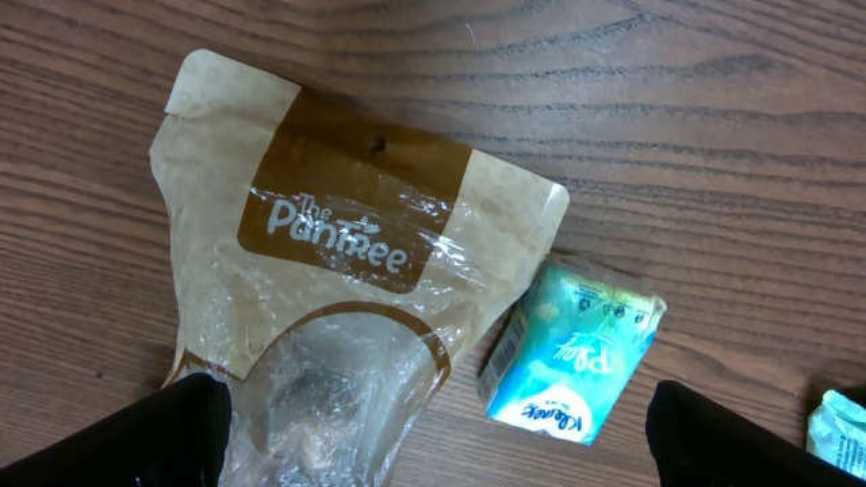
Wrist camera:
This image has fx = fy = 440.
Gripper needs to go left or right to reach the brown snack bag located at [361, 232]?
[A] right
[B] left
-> [B] left
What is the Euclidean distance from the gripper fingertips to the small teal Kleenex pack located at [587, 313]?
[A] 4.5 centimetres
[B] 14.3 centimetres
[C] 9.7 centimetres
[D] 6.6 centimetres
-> [C] 9.7 centimetres
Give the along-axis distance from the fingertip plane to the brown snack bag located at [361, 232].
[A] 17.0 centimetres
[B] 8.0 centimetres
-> [B] 8.0 centimetres
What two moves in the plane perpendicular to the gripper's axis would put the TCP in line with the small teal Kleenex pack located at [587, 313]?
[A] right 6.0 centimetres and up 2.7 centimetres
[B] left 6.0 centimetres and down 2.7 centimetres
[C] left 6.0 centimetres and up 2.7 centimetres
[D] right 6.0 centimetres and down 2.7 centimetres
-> [D] right 6.0 centimetres and down 2.7 centimetres
